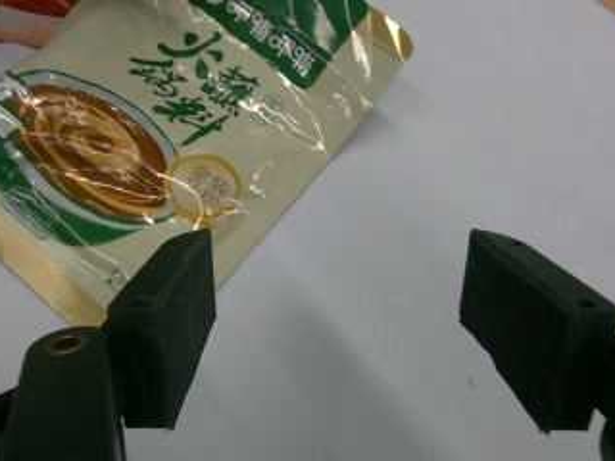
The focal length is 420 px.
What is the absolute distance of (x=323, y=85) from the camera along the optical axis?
188 millimetres

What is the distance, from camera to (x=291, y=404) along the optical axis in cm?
13.3

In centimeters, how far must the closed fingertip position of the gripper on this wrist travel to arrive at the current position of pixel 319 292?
4.5

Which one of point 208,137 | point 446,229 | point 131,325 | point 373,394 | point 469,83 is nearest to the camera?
point 131,325

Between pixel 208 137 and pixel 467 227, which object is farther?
pixel 467 227

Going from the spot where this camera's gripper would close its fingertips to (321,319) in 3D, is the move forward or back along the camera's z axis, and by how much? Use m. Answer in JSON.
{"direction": "forward", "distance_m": 0.037}

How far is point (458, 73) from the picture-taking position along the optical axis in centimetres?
24.4

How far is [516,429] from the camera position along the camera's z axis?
0.477 ft

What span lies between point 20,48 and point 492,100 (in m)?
0.24

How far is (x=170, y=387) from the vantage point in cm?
7.1

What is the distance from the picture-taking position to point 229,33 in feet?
0.61

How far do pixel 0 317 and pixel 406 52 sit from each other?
0.606ft

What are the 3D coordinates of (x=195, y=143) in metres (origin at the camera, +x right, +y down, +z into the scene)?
(-0.043, -0.033, 0.158)

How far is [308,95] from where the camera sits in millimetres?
189

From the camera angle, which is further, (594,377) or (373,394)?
(373,394)

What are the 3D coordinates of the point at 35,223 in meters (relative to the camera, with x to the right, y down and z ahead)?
(-0.090, -0.002, 0.136)

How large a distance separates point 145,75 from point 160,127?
1.08 inches

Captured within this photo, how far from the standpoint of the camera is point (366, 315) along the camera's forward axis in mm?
154

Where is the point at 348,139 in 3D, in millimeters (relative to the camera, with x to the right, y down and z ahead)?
(19, -43, 197)

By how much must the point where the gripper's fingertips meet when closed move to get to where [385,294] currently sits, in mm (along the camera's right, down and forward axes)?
(22, 16, 48)

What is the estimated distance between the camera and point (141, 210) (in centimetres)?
14.4

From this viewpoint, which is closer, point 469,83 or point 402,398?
point 402,398

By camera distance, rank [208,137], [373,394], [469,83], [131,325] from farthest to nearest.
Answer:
[469,83] > [208,137] > [373,394] > [131,325]

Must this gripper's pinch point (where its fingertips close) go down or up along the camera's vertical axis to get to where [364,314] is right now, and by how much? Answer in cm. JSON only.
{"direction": "down", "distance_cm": 2.2}

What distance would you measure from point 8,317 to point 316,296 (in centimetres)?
9.9

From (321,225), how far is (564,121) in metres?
0.17

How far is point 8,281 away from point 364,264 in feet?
0.40
